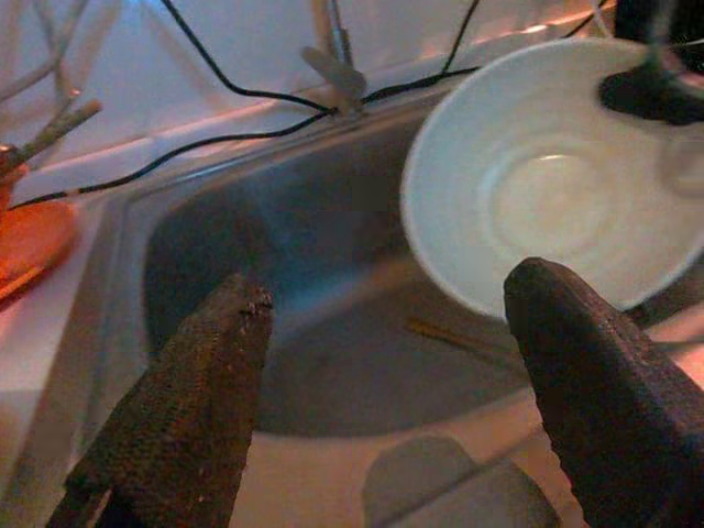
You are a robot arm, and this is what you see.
Point to the sink floor, then give the depth in m.
(424, 380), 0.39 m
Locate a bowl and estimate the distance from the camera (m).
(550, 187), 0.29 m
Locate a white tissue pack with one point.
There isn't a white tissue pack in this view.
